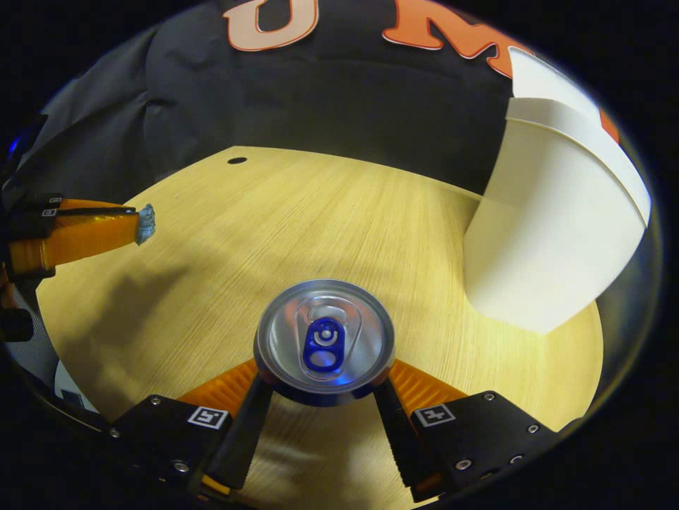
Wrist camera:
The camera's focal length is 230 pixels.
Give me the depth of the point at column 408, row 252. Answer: Around 30.0 cm
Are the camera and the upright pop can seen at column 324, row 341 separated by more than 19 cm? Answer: No
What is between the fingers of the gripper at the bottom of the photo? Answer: A drink can with a blue tab
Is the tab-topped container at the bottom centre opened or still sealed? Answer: Still sealed
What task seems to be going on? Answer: Possibly throwing something away in the bin
